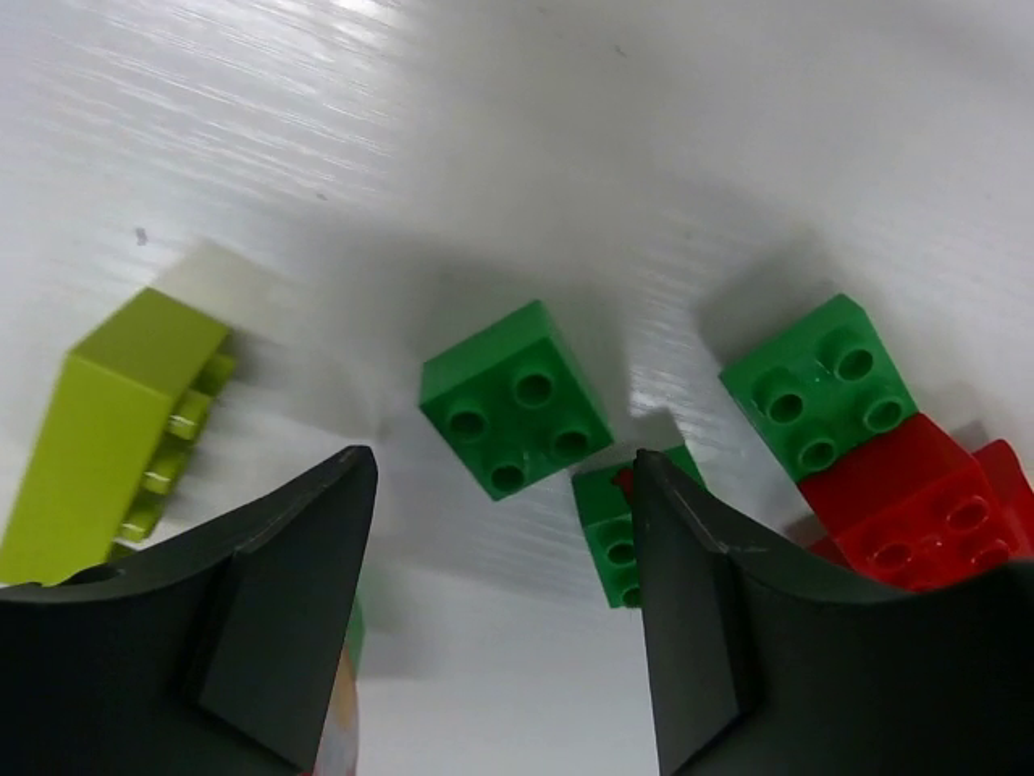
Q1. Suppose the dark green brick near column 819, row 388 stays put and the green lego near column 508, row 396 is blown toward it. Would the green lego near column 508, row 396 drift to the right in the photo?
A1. yes

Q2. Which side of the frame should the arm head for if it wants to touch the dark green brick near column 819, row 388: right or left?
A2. right

